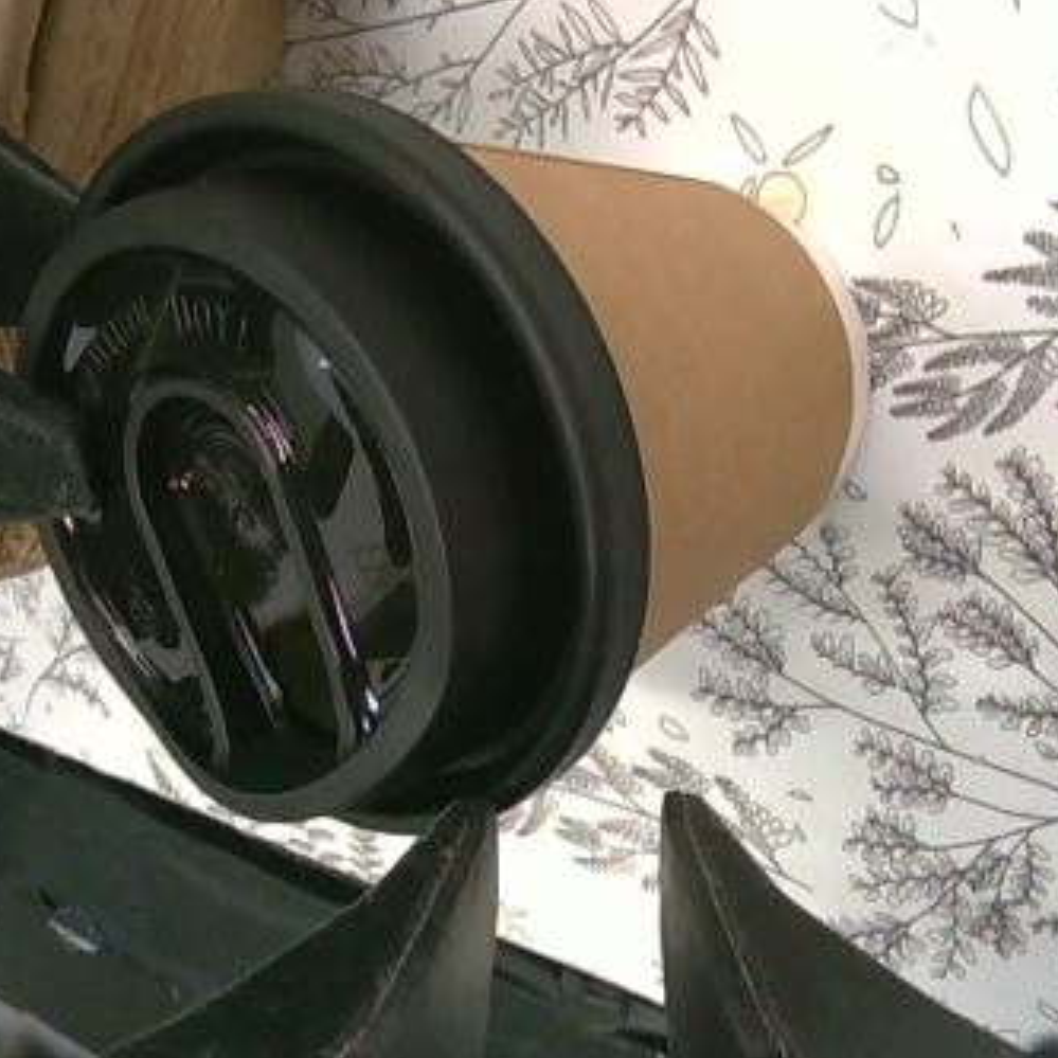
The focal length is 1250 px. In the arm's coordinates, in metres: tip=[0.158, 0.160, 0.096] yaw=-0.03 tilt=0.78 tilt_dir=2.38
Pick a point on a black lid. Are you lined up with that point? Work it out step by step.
Black lid: pixel (357, 563)
Where the gripper would land if lowered vertically: (887, 620)
Offset right in the image ≈ -0.013 m
Offset up in the image ≈ 0.035 m
Image right, in the arm's axes = (cos(yaw), sin(yaw)) = (cos(-0.03), sin(-0.03)) = (1.000, -0.030)
Image up, in the arm's axes = (-sin(yaw), cos(yaw)) = (0.030, 1.000)
Move = offset right × image right + offset up × image up = -0.013 × (1.000, -0.030) + 0.035 × (0.030, 1.000) = (-0.012, 0.035) m
Target = tip + move = (0.158, 0.160) + (-0.012, 0.035) = (0.146, 0.195) m
Length of the move = √((-0.012)² + 0.035²) = 0.037 m
Lined up (within 0.02 m)? 0.037 ≥ 0.02, so no
